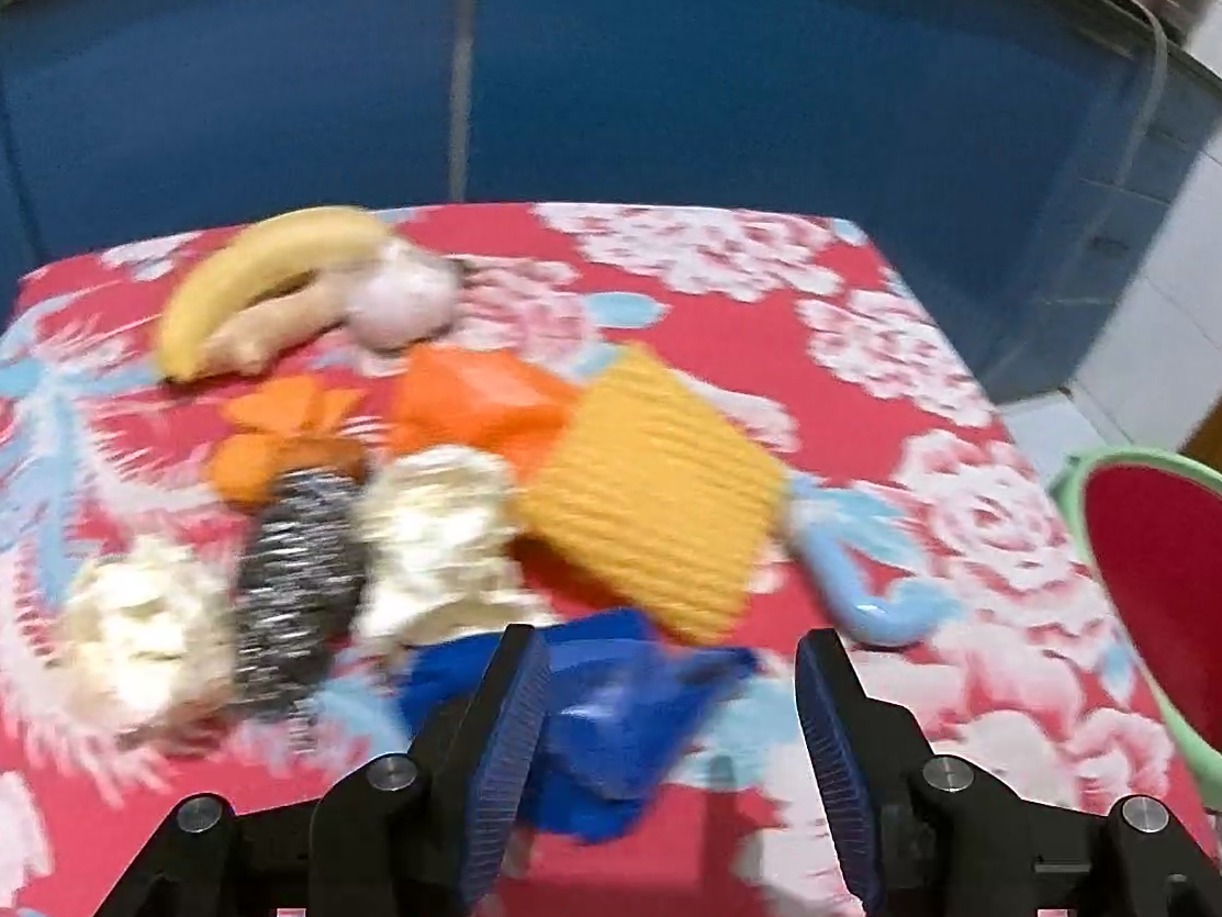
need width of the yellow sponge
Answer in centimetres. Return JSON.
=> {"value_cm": 7.4}
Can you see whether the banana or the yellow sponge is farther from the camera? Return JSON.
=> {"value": "banana"}
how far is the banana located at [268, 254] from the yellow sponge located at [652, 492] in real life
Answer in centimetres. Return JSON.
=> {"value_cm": 23.2}
